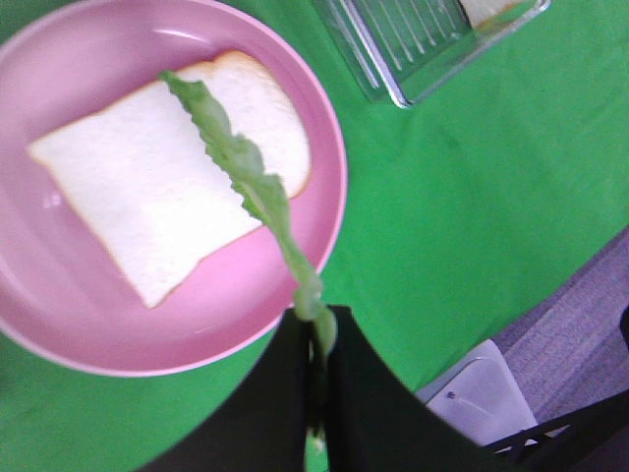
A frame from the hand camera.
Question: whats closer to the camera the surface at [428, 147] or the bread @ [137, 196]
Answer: bread @ [137, 196]

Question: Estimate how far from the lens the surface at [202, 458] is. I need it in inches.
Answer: 2.4

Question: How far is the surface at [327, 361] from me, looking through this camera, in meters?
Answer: 0.096

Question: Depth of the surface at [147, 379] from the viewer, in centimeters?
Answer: 29.8

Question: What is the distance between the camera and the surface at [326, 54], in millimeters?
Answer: 320

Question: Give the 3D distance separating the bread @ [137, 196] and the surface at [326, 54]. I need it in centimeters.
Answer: 15.3

